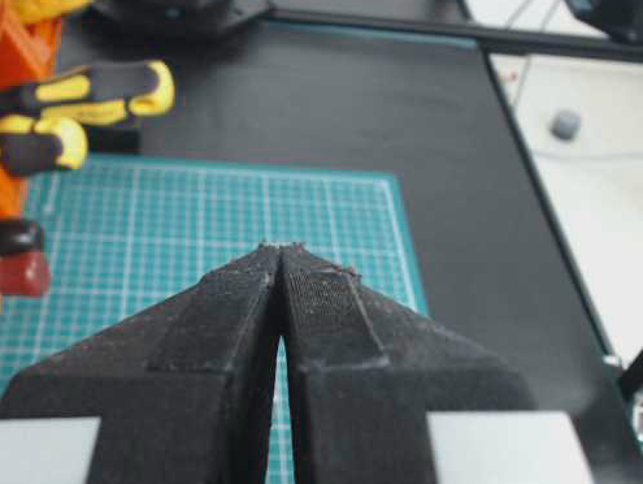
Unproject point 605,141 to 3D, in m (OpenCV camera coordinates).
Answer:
(0.682, -0.242, 1.999)

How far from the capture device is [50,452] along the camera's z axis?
6.6 centimetres

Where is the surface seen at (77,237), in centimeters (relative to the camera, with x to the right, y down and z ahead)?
(-16.6, -0.3, 55.9)

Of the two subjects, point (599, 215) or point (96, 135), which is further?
point (599, 215)

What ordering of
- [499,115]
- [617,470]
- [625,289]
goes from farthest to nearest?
[625,289] > [499,115] > [617,470]

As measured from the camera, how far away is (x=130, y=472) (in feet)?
0.213

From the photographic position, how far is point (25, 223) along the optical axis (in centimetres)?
33.9

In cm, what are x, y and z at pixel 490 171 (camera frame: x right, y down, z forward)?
(14.0, -5.9, 69.0)

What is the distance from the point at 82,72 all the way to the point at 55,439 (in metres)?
0.362

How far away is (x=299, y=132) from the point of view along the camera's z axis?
2.240 ft

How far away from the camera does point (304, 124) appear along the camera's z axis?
2.267 feet

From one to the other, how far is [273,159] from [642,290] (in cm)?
122.9

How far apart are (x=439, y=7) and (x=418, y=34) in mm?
79

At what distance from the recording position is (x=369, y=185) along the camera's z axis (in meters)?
0.650

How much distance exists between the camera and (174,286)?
54.4 cm

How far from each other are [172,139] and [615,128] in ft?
5.377

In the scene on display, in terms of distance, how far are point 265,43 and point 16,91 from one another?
15.51 inches

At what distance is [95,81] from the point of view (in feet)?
1.309

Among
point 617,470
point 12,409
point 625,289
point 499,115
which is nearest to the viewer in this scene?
point 12,409

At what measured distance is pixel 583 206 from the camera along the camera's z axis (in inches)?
71.38

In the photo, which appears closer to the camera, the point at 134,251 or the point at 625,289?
the point at 134,251

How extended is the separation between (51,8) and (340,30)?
376 mm

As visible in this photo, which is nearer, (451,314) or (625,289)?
(451,314)
